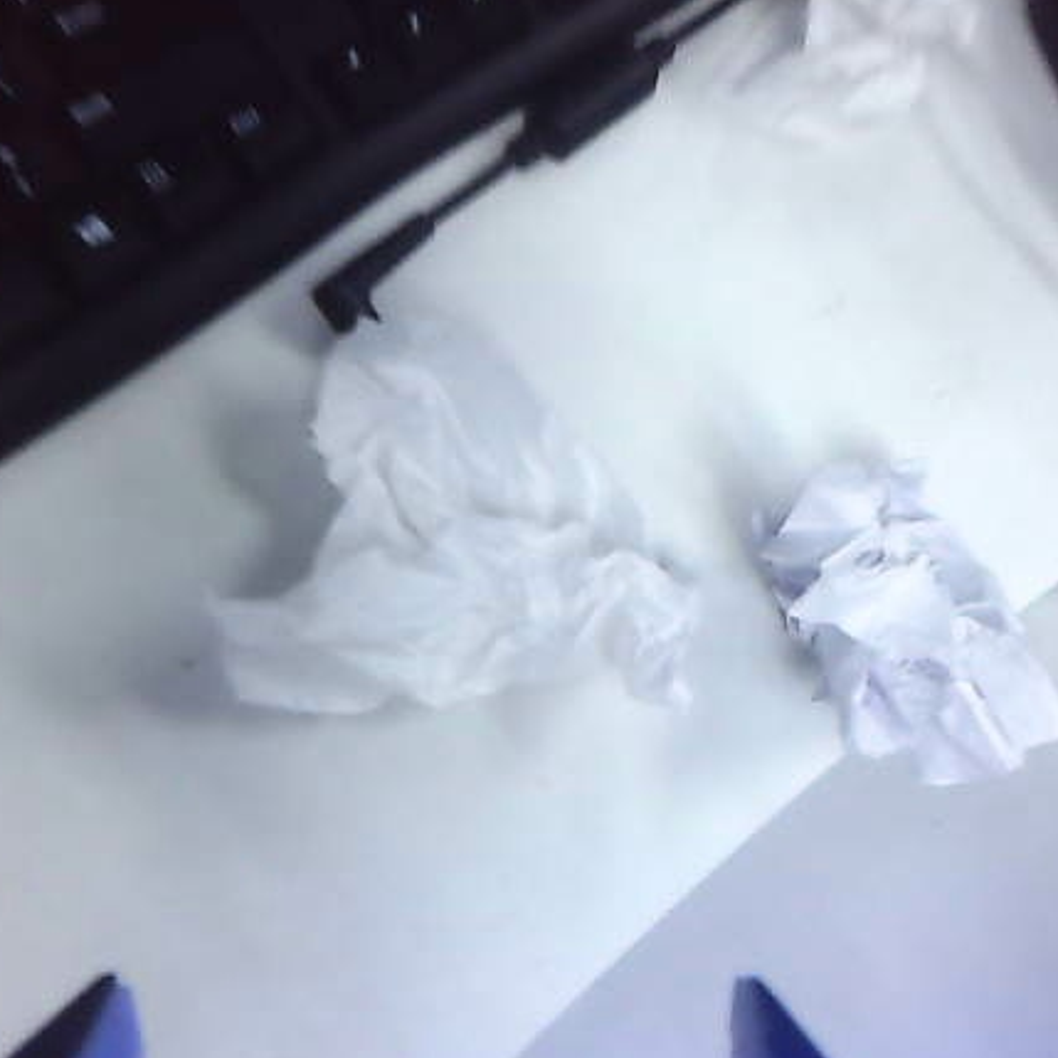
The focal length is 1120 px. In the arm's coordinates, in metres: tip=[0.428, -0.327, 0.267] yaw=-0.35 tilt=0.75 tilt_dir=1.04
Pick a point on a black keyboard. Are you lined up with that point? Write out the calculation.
Black keyboard: at (13, 161)
Spot straight below the gripper: (365, 866)
Gap right in the picture ≈ -0.086 m
Gap up in the picture ≈ 0.148 m
Picture right, in the arm's axes = (cos(yaw), sin(yaw)) = (cos(-0.35), sin(-0.35)) = (0.939, -0.343)
Picture up, in the arm's axes = (-sin(yaw), cos(yaw)) = (0.343, 0.939)
Move = gap right · picture right + gap up · picture up = -0.086 · (0.939, -0.343) + 0.148 · (0.343, 0.939) = (-0.030, 0.168) m
Goal = tip + move = (0.428, -0.327) + (-0.030, 0.168) = (0.398, -0.159) m
Distance to move = √((-0.030)² + 0.168²) = 0.171 m
Lined up (within 0.02 m)? 0.171 ≥ 0.02, so no
